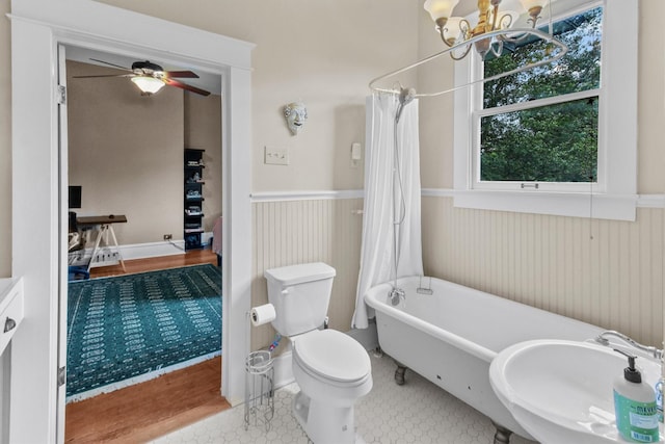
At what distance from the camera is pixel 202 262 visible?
502 centimetres

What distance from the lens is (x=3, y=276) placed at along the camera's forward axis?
4.45 feet

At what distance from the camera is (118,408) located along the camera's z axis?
1.84 meters

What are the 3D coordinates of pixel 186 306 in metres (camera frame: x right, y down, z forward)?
(-1.43, 0.82, 3.21)

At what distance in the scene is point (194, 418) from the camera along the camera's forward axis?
5.84 feet

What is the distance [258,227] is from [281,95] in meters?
0.82

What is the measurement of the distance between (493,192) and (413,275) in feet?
2.75

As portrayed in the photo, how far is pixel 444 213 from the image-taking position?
2.57m

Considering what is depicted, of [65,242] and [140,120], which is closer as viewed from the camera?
[65,242]

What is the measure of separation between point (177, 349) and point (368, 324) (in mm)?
1433

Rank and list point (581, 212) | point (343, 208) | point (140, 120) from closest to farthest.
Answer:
point (581, 212)
point (343, 208)
point (140, 120)

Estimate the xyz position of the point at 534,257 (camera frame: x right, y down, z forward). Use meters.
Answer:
(1.25, 0.22, 2.04)

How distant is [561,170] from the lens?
1.99 meters

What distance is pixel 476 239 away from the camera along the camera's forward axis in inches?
92.9

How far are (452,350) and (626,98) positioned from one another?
1540mm

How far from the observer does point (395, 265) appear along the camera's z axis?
7.97 ft

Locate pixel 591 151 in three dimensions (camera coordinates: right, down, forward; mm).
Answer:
(1459, -398, 1853)

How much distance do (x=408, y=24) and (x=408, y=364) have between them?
2.52 metres

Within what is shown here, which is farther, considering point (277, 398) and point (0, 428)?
point (277, 398)

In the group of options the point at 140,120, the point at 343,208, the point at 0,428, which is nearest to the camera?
the point at 0,428

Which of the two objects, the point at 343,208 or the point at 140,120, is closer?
the point at 343,208

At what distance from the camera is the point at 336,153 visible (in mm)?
2307

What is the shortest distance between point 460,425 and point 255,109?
209 cm
